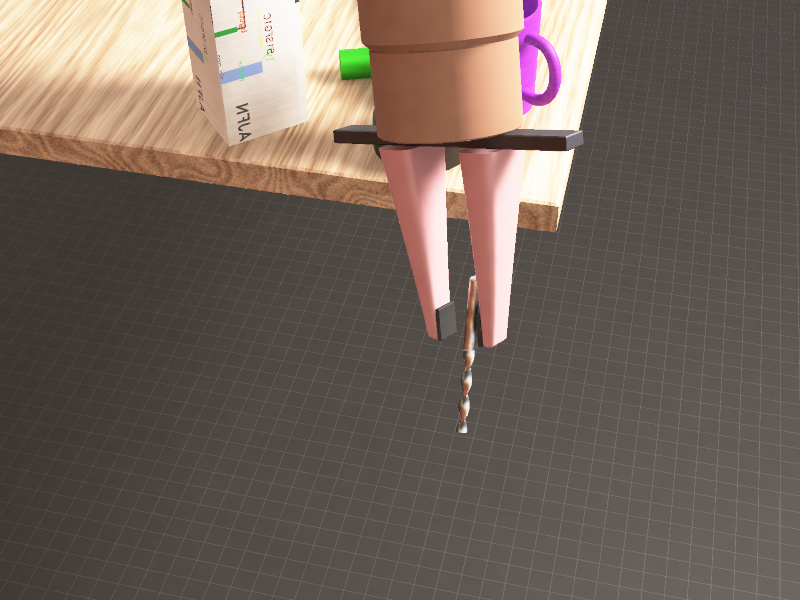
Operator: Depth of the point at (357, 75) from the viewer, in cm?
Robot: Looks like 102.5 cm.
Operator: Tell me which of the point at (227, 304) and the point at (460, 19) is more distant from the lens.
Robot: My answer is the point at (227, 304).
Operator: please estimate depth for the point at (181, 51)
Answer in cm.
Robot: Approximately 107.5 cm.
